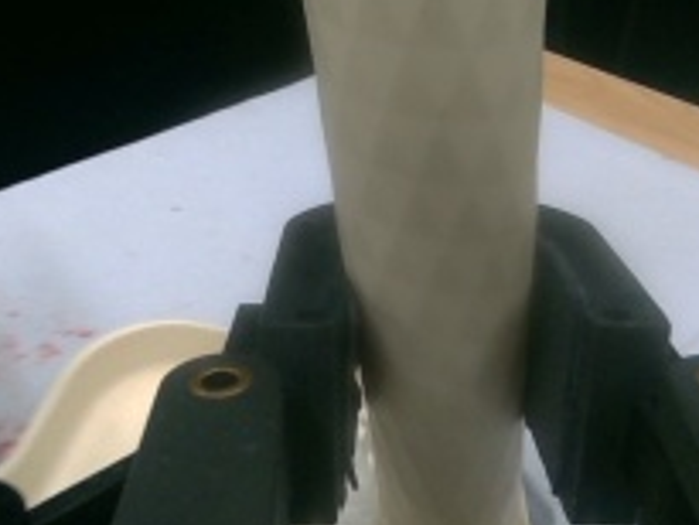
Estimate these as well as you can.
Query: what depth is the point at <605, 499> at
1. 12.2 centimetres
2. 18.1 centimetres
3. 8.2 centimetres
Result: 3
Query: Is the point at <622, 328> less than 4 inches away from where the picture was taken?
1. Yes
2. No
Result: 1
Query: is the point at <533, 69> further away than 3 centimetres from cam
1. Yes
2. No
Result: 1
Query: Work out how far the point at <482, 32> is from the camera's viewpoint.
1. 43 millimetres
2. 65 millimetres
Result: 2
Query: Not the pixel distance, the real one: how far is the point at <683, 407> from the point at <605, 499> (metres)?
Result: 0.020 metres
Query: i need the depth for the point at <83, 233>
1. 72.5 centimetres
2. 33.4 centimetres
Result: 2
